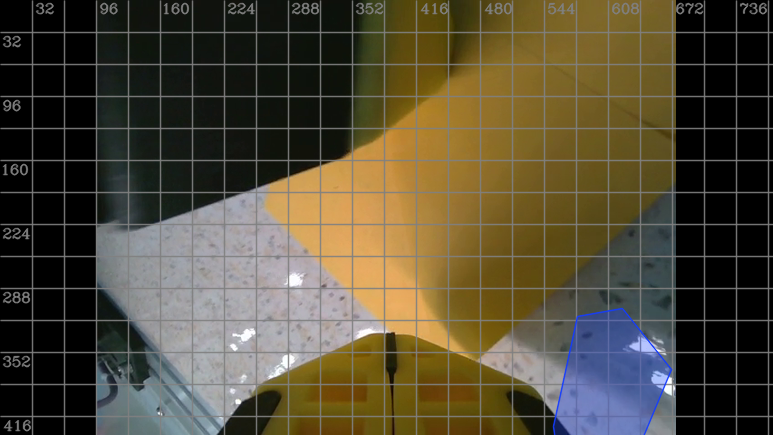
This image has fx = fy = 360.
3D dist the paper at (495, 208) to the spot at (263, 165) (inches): 2.3
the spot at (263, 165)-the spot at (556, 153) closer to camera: spot at (263, 165)
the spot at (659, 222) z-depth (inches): 2.8
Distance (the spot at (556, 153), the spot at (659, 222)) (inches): 0.9
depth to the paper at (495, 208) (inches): 3.5
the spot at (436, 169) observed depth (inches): 3.7
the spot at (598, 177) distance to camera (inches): 2.9
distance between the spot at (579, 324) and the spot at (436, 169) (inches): 2.1
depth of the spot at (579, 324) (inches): 3.4
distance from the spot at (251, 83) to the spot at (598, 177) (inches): 2.7
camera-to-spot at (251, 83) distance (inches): 1.8
